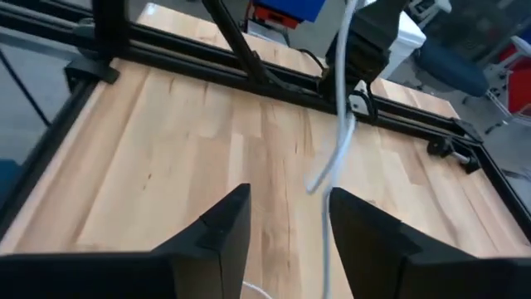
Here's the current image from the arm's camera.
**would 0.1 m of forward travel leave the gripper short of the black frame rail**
yes

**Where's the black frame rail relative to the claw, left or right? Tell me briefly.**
Left, that's it.

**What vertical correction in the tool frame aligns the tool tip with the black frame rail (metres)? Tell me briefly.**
I'd say 0.070 m up.

